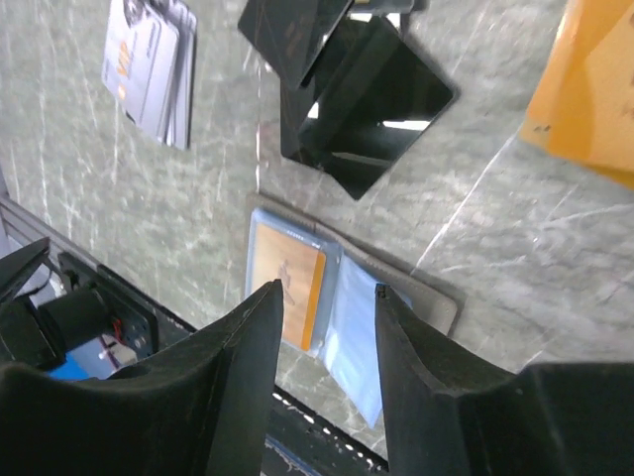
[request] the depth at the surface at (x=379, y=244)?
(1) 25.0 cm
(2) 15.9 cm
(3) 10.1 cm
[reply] (1)
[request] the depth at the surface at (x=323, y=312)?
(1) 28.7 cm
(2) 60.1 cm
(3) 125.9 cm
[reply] (1)
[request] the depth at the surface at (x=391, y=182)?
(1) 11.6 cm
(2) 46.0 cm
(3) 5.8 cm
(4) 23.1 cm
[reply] (4)
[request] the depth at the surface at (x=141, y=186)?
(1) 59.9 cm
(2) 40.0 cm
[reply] (2)
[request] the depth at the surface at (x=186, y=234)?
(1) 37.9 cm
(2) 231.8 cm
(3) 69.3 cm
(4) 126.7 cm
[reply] (1)
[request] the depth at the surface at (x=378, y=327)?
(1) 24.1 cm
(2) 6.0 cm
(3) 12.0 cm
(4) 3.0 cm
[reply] (3)
